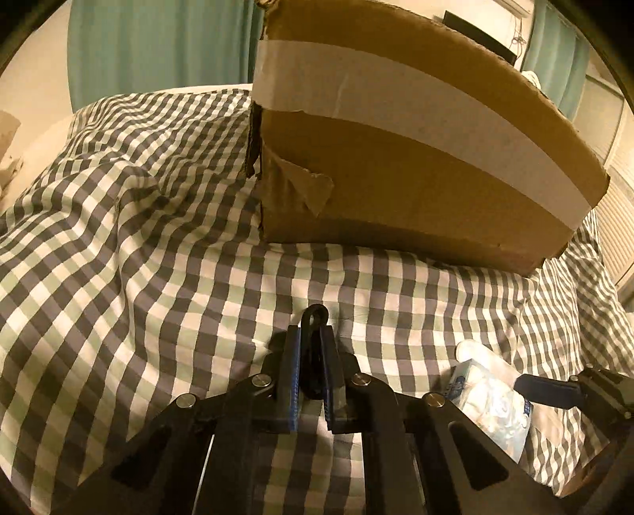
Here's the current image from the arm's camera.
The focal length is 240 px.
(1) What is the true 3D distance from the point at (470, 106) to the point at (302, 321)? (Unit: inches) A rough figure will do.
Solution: 5
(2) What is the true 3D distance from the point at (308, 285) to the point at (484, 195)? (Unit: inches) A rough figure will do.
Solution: 4
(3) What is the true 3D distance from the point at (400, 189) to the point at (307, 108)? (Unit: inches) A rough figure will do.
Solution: 2
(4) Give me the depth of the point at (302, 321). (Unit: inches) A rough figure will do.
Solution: 5
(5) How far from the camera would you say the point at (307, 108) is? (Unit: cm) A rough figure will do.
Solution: 8
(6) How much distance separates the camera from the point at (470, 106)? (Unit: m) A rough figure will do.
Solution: 0.06
